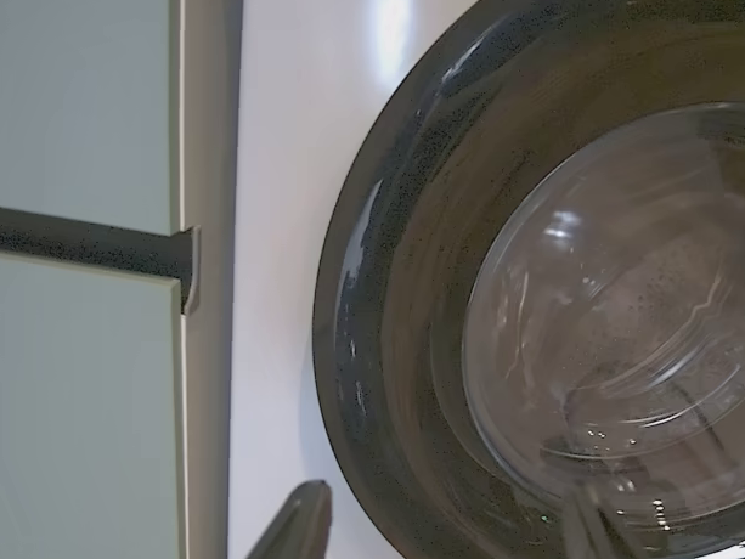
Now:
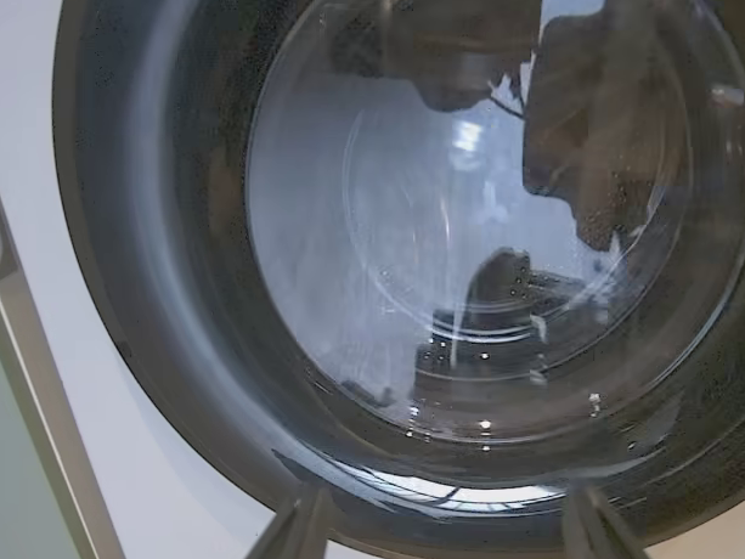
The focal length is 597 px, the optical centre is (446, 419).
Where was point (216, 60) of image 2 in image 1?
[494, 181]
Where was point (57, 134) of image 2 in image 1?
[342, 220]
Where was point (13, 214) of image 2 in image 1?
[246, 272]
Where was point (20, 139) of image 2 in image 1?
[280, 209]
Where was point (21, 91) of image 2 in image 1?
[298, 170]
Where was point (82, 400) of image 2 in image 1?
[245, 445]
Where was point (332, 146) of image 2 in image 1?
[551, 260]
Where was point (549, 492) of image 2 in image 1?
out of view
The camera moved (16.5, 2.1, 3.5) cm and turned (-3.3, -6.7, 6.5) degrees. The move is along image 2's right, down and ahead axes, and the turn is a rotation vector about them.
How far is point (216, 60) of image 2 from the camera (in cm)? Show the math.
In image 1: (494, 181)
Lens distortion: too large to triangulate
Estimated depth ≈ 29.2 cm
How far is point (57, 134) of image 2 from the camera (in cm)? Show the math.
In image 1: (342, 220)
Lens distortion: too large to triangulate
Estimated depth ≈ 29.4 cm
